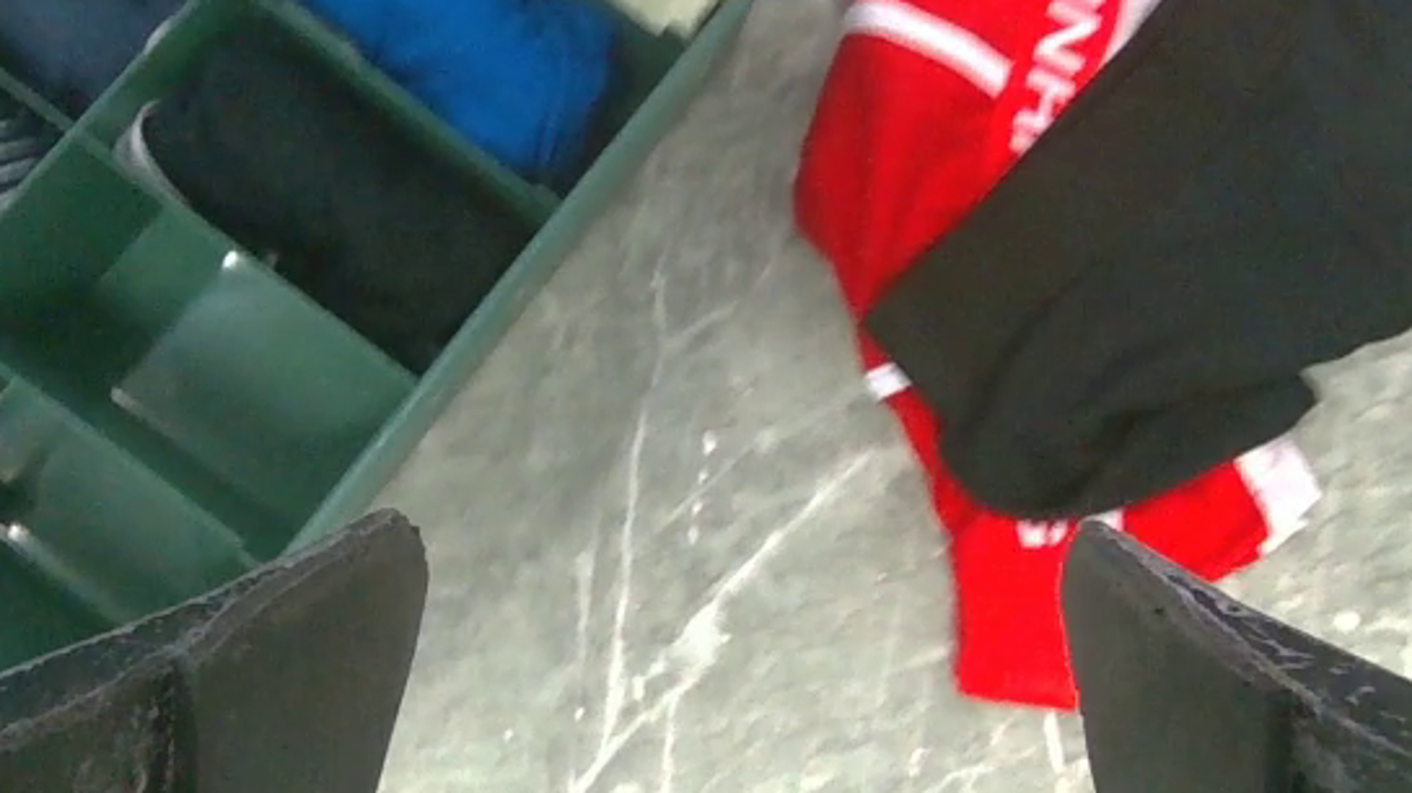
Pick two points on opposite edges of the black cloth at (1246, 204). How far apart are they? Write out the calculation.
True span ~ 13.9 cm
Edges: (1092, 83), (1404, 328)
Span in the image = sqrt((1404 - 1092)**2 + (328 - 83)**2) = 397 px
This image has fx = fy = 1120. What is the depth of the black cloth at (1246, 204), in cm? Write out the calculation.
Distance = focal length * true span / span in the image = 1120 * 13.9 / 397 = 39.2 cm
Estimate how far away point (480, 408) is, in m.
0.364
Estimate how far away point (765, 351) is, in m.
0.381
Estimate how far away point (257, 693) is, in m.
0.103
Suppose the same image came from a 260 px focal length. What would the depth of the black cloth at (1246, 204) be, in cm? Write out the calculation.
Distance = focal length * true span / span in the image = 260 * 13.9 / 397 = 9.1 cm
